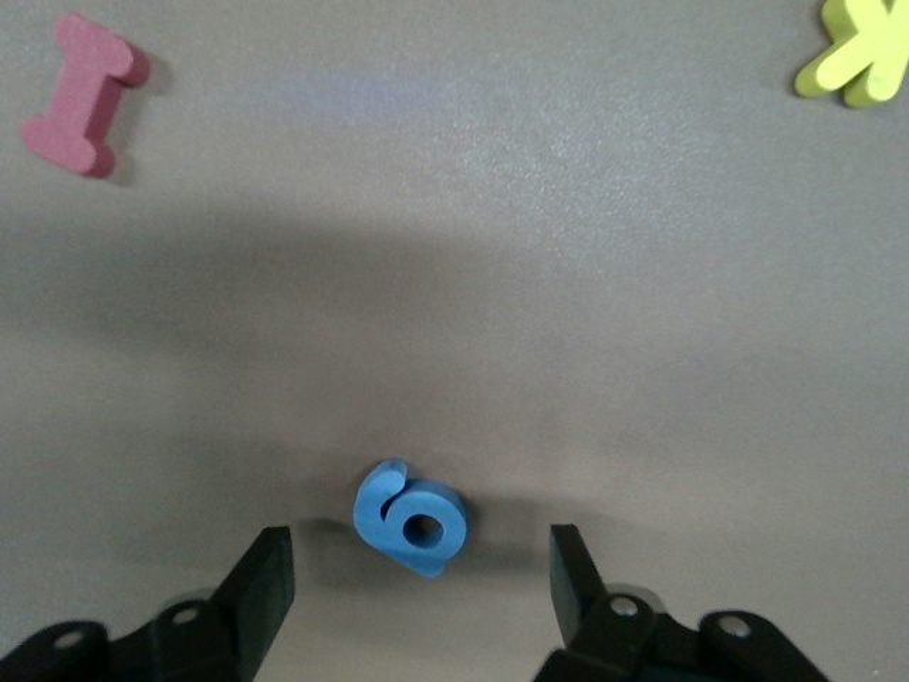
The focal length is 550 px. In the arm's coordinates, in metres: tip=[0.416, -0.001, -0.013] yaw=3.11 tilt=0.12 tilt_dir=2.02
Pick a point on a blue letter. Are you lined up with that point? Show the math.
Blue letter: pixel (414, 522)
Where the gripper would land: (421, 543)
Gap right in the picture ≈ -0.002 m
Gap up in the picture ≈ 0.012 m
Picture right, in the arm's axes = (cos(yaw), sin(yaw)) = (cos(3.11), sin(3.11)) = (-1.000, 0.032)
Picture up, in the arm's axes = (-sin(yaw), cos(yaw)) = (-0.032, -1.000)
Move = gap right × picture right + gap up × picture up = -0.002 × (-1.000, 0.032) + 0.012 × (-0.032, -1.000) = (0.002, -0.012) m
Goal = tip + move = (0.416, -0.001) + (0.002, -0.012) = (0.418, -0.013) m
Distance to move = √(0.002² + (-0.012)²) = 0.012 m
Lined up (within 0.02 m)? 0.012 < 0.02, so yes
